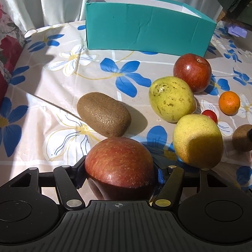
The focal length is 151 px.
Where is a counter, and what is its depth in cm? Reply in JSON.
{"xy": [41, 119], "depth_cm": 19.2}
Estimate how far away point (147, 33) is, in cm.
26.5
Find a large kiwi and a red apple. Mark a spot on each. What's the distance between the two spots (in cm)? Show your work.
Large kiwi: pixel (103, 117), depth ≈ 16.0 cm
Red apple: pixel (119, 163), depth ≈ 9.8 cm
Offset across the image ≈ 3.7 cm
Depth offset = 16.0 - 9.8 = 6.2 cm
Straight-line distance = √(offset across the image² + depth offset²) = √(3.7² + 6.2²) = 7.2 cm
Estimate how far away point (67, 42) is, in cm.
32.0
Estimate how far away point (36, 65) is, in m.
0.266
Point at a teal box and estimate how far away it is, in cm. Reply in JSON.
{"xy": [146, 28], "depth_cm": 25.5}
